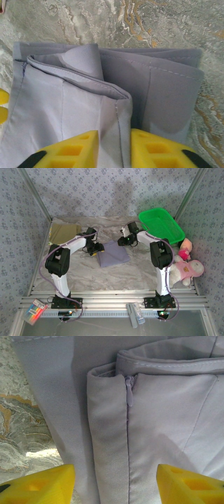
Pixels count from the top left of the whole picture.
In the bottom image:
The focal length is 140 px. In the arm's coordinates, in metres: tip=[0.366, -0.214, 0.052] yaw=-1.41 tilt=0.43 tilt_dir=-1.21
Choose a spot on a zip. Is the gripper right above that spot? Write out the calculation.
Zip: pixel (129, 392)
Spot straight below the gripper: (111, 465)
Offset right in the image ≈ 0.012 m
Offset up in the image ≈ 0.052 m
Image right, in the arm's axes = (cos(yaw), sin(yaw)) = (cos(-1.41), sin(-1.41)) = (0.160, -0.987)
Image up, in the arm's axes = (-sin(yaw), cos(yaw)) = (0.987, 0.160)
Move = offset right · image right + offset up · image up = 0.012 · (0.160, -0.987) + 0.052 · (0.987, 0.160) = (0.053, -0.004) m
New position = tip + move = (0.366, -0.214) + (0.053, -0.004) = (0.419, -0.218) m
Length of the move = √(0.053² + (-0.004)²) = 0.053 m
Lined up (within 0.02 m)? 0.053 ≥ 0.02, so no
